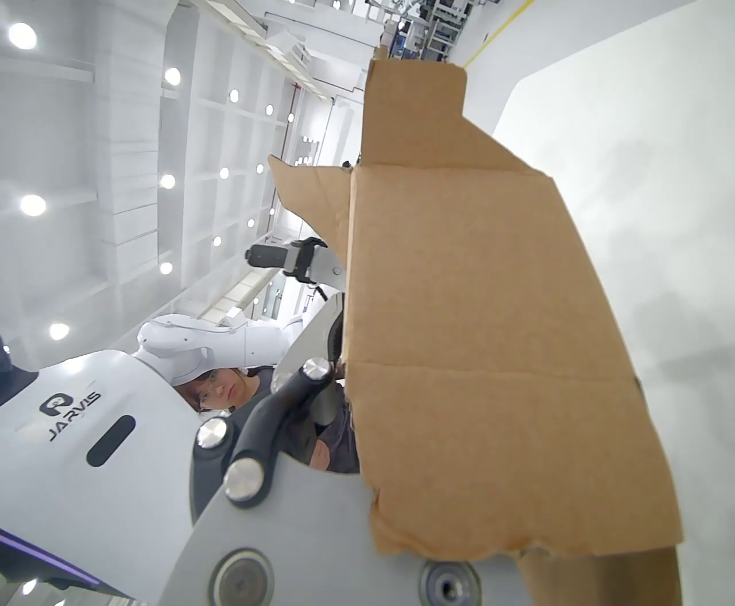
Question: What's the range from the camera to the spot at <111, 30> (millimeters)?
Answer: 2489mm

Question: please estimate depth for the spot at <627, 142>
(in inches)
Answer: 9.3in

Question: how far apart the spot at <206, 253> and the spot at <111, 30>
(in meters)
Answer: 3.275m

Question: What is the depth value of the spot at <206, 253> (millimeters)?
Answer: 5015mm

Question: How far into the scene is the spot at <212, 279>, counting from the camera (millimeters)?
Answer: 5296mm

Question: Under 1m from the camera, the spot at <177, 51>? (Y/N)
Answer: N

